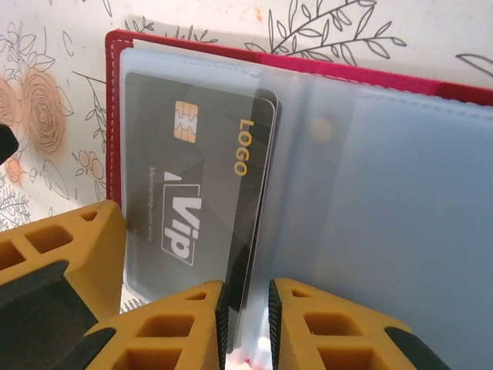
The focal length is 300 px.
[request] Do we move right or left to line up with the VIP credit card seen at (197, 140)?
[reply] Left.
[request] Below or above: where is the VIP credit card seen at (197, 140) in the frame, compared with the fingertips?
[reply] Above.
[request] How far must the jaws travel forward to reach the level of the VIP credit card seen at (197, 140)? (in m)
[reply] ~0.016 metres.
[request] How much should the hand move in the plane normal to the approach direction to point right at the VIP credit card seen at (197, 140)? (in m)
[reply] 0.015 metres to the left and 0.044 metres up.
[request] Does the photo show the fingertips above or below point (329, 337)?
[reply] Above.
